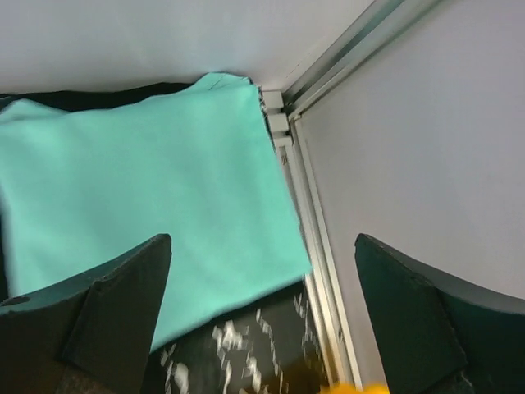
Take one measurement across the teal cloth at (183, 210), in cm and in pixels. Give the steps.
True size ~ 24.1 cm
Opposite edges: (5, 236), (289, 196)
Apparent size = sqrt((289 - 5)**2 + (236 - 196)**2) = 287 px
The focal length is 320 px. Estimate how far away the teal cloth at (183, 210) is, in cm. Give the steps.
Distance from the camera = focal length * true size / apparent size = 320 * 24.1 / 287 = 26.9 cm
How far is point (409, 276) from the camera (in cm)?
9.5
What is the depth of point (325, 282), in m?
0.386
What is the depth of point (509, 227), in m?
0.212
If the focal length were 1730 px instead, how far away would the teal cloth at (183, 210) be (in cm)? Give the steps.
Distance from the camera = focal length * true size / apparent size = 1730 * 24.1 / 287 = 145.3 cm
